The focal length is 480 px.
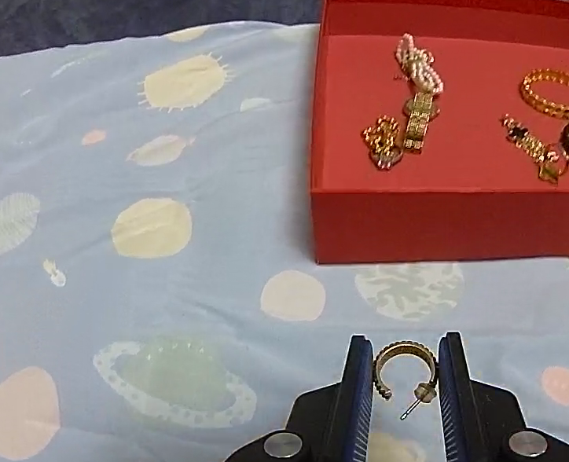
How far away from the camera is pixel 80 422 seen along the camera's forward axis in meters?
0.18

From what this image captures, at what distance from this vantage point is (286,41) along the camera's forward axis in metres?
0.37

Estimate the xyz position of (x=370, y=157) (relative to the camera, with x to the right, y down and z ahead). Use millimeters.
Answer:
(49, -43, 279)

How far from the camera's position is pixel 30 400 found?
192mm

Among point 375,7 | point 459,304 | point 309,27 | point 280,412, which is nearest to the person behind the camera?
point 280,412

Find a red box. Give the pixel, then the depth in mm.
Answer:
(518, 218), 200 mm

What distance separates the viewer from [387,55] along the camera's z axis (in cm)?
35.8

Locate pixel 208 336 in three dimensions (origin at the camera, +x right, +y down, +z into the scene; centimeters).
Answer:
(-3.5, 4.6, 21.0)

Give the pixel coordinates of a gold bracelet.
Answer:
(556,90)

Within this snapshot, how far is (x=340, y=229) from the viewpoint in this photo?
21.2 centimetres

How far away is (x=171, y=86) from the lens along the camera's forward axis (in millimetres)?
340

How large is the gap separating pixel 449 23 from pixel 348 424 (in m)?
0.37

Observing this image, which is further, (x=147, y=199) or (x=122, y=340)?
(x=147, y=199)

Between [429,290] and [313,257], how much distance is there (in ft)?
0.19

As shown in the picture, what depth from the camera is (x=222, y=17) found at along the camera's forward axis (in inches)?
30.91

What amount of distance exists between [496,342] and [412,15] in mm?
282

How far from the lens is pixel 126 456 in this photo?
0.577ft

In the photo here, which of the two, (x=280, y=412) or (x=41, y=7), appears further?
(x=41, y=7)

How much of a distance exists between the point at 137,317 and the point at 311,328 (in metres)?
0.08
